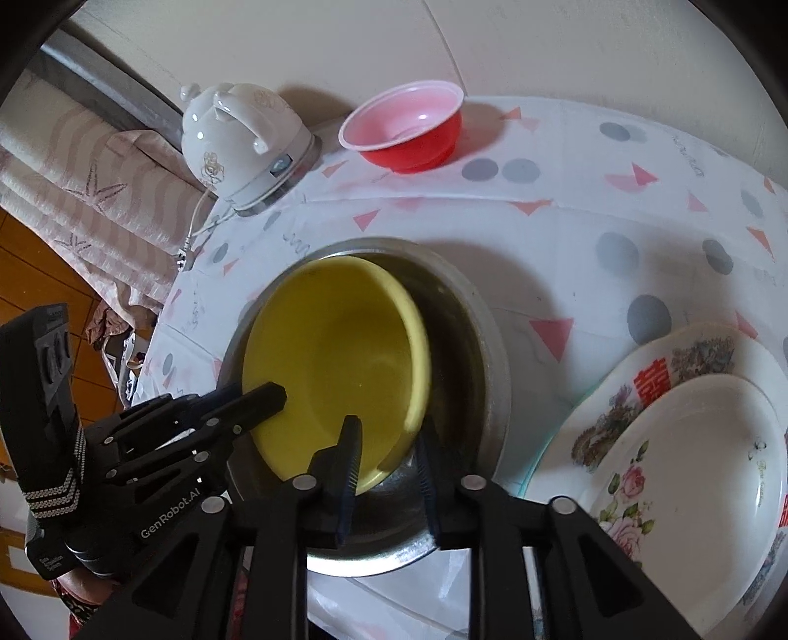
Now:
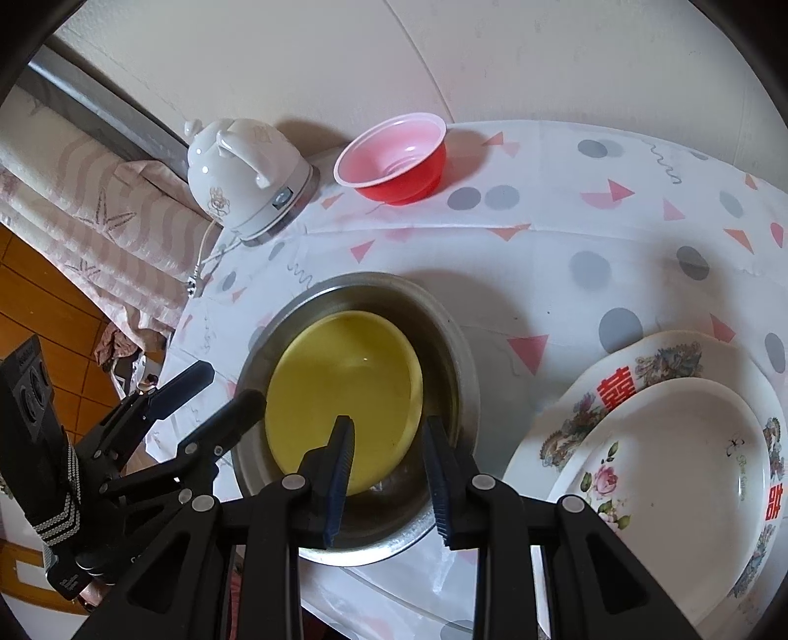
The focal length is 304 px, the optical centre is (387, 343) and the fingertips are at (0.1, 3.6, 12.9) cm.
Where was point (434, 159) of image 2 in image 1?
[448, 127]
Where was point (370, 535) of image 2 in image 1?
[376, 542]
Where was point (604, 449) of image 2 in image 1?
[635, 448]
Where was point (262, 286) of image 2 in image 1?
[256, 258]
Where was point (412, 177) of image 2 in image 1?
[424, 144]
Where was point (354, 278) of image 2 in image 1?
[360, 243]
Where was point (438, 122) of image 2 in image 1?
[455, 90]
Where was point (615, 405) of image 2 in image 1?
[651, 400]
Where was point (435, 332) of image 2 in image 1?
[456, 308]
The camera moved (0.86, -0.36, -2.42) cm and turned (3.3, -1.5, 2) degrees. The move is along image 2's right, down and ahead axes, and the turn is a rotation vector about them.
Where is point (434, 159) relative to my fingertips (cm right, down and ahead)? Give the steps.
Same point in image 1: (448, 127)
Lens distortion: too large to triangulate
Estimated depth ≈ 21.6 cm
Right of the camera ≈ 3.9 cm
Down from the camera ≈ -15.2 cm
Offset = (right, down, depth) - fingertips = (3.9, -15.2, 21.6) - (0.1, 3.6, 12.9) = (3.8, -18.8, 8.7) cm
Would the fingertips close on that exact spot? no
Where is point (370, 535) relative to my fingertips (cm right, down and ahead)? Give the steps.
Same point in image 1: (376, 542)
Lens distortion: significant, but it mostly cancels in the depth
Corrected for the turn = (376, 542) rotated by (-3.3, 1.5, -2) degrees = (391, 568)
Parallax in y = 568 - 535 = 33 px
Pixels from centre = 568 - 343 = 225 px
Depth = (focal length * move down - pixels from centre * move ahead) / parallax = (304 * (-0.36) - 225 * (-2.42)) / 33 = (-109.44 - (-544.5)) / 33 = 435.06 / 33 = 13.2 cm
Right of the camera ≈ -0.8 cm
Down from the camera ≈ 9.8 cm
Offset = (right, down, depth) - fingertips = (-0.8, 9.8, 13.2) - (0.1, 3.6, 12.9) = (-0.9, 6.2, 0.3) cm
Would the fingertips close on that exact spot? no
